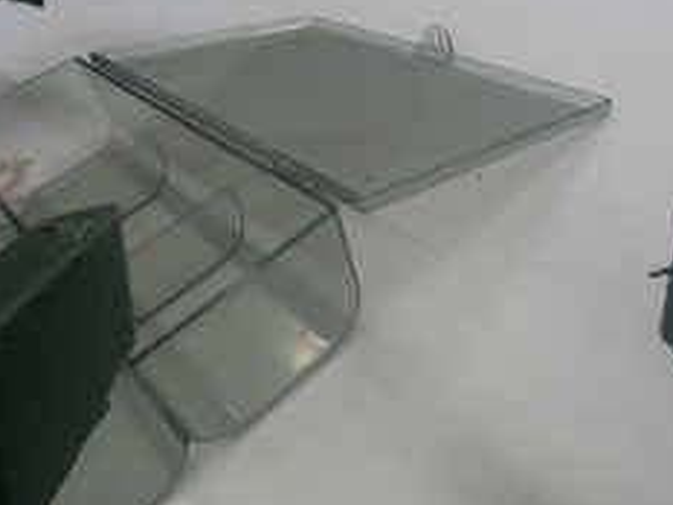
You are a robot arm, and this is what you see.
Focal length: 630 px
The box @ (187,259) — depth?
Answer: 22.5 cm
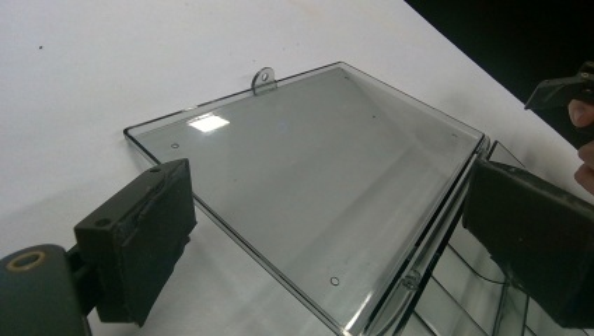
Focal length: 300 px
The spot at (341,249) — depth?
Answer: 15.2 cm
